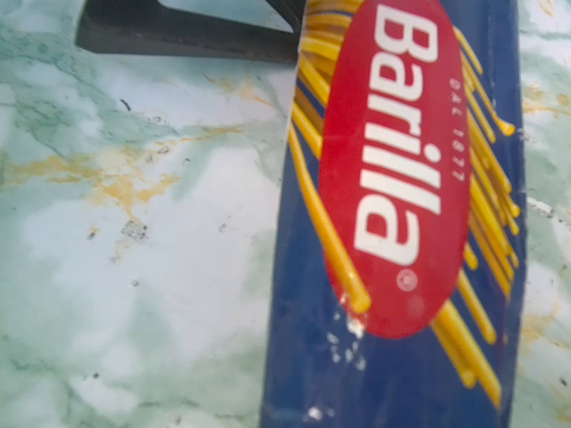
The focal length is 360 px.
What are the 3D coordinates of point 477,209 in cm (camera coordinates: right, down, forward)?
(4.2, -0.1, 7.1)

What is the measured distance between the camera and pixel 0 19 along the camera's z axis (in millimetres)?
203

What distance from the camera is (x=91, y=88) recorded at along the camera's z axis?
0.17 m

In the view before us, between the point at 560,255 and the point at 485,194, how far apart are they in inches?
2.04

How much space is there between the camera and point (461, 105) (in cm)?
7.9

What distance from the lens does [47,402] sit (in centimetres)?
13.1

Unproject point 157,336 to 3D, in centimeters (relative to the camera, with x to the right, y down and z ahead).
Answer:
(-3.9, 3.7, 12.8)

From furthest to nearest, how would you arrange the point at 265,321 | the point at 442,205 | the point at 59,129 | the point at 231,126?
the point at 59,129 → the point at 231,126 → the point at 265,321 → the point at 442,205

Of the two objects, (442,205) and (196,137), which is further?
(196,137)

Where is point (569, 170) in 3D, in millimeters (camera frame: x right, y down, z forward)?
(97, -15, 105)

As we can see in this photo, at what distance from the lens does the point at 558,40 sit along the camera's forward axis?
122 millimetres

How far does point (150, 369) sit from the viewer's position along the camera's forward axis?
4.92 inches

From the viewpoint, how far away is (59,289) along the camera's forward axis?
0.14 meters

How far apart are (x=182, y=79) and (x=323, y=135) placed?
0.340 feet

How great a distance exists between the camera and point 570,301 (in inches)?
3.61

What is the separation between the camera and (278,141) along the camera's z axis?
0.464ft

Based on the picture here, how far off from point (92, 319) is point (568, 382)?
15.0 cm

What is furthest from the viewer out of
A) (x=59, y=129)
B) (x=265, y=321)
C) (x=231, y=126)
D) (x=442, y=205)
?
(x=59, y=129)

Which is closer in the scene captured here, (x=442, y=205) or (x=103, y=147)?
(x=442, y=205)

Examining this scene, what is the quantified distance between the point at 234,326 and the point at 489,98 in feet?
0.32

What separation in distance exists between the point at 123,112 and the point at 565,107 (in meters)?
0.17

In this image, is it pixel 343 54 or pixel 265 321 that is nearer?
pixel 343 54
